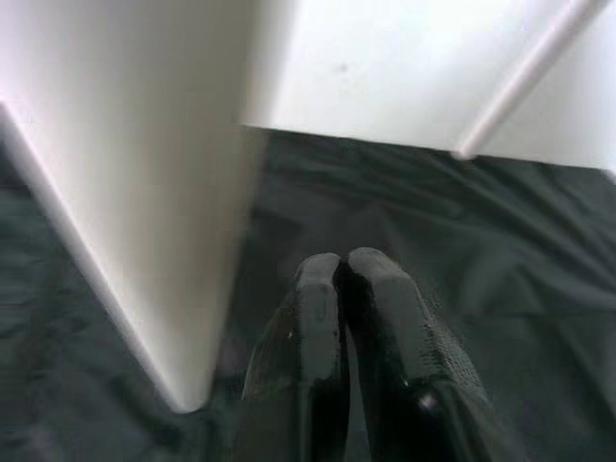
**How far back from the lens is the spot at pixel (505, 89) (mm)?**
About 582 mm

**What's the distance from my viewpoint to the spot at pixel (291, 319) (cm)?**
About 6.8 cm

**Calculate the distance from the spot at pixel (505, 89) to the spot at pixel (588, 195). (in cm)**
About 33.6 cm

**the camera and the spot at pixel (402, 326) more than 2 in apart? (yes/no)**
Yes

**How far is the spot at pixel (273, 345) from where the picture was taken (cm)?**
About 6.5 cm

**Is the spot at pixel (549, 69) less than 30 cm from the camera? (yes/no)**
No

